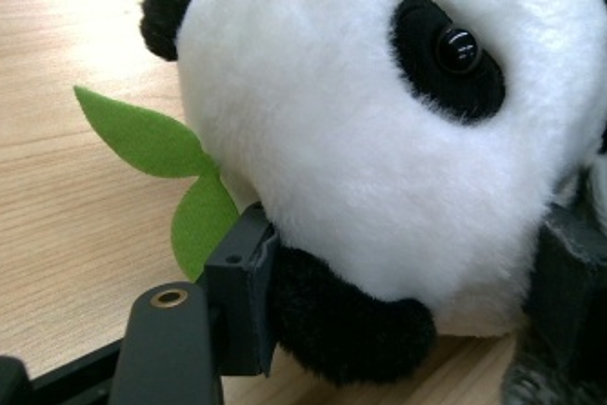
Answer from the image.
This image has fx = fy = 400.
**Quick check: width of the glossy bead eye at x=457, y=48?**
1.1 cm

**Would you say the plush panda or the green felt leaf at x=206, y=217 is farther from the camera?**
the green felt leaf

